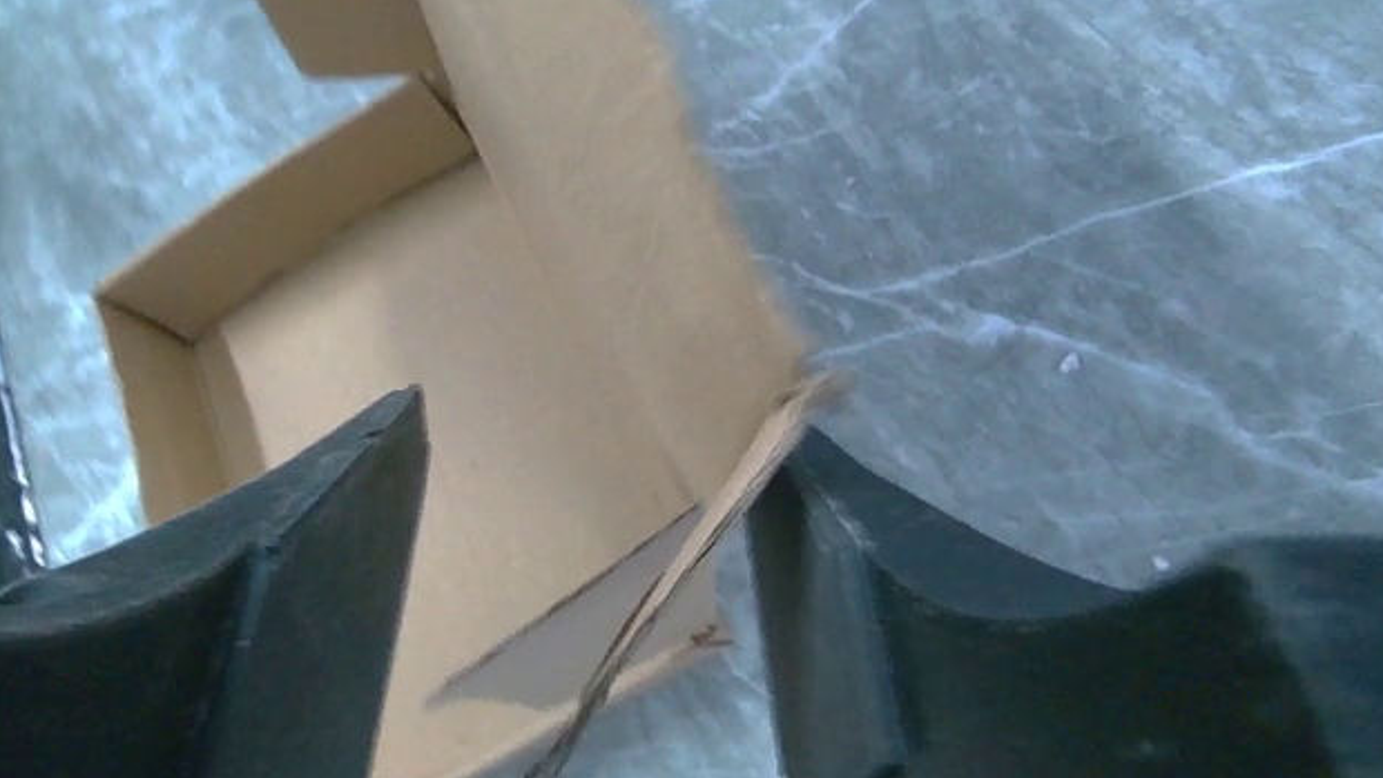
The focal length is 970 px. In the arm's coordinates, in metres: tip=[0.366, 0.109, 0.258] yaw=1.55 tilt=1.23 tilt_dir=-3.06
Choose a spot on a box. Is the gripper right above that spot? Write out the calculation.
Box: pixel (482, 253)
Going straight down, the gripper lands at: (786, 553)
Error right in the image ≈ -0.132 m
Error up in the image ≈ 0.139 m
Image right, in the arm's axes = (cos(yaw), sin(yaw)) = (cos(1.55), sin(1.55)) = (0.021, 1.000)
Image up, in the arm's axes = (-sin(yaw), cos(yaw)) = (-1.000, 0.021)
Move = error right × image right + error up × image up = -0.132 × (0.021, 1.000) + 0.139 × (-1.000, 0.021) = (-0.142, -0.129) m
Target = tip + move = (0.366, 0.109) + (-0.142, -0.129) = (0.224, -0.020) m
Distance to move = √((-0.142)² + (-0.129)²) = 0.192 m
Lined up (within 0.02 m)? 0.192 ≥ 0.02, so no
